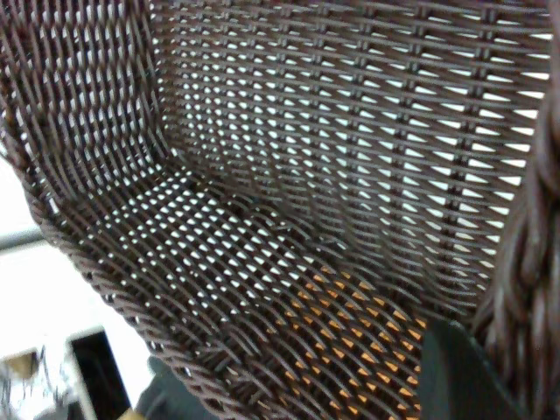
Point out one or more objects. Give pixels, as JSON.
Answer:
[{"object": "black basket", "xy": [289, 201]}]

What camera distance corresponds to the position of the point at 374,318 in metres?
0.232
